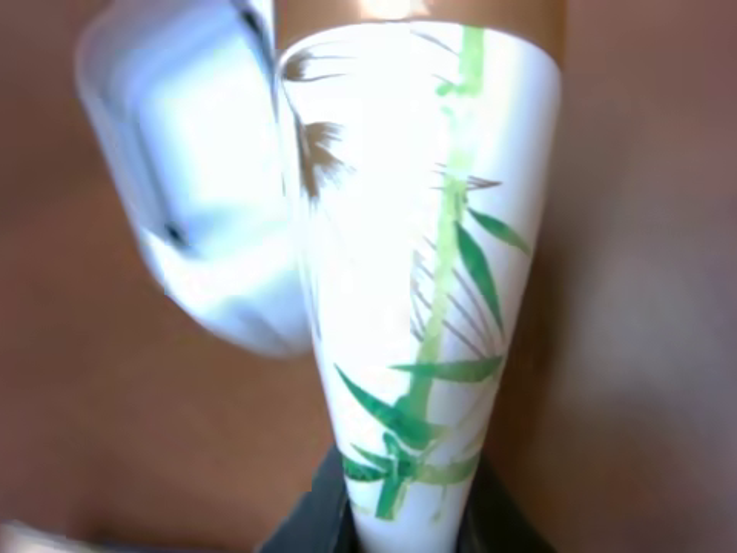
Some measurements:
In the real scene, pixel (674, 245) and pixel (555, 413) are separated by 76 millimeters, point to point.
From the lens, pixel (462, 183) is about 58 millimeters away.
From the lens, pixel (373, 125) is about 58 millimeters away.
From the lens, pixel (555, 413) is about 176 millimeters away.
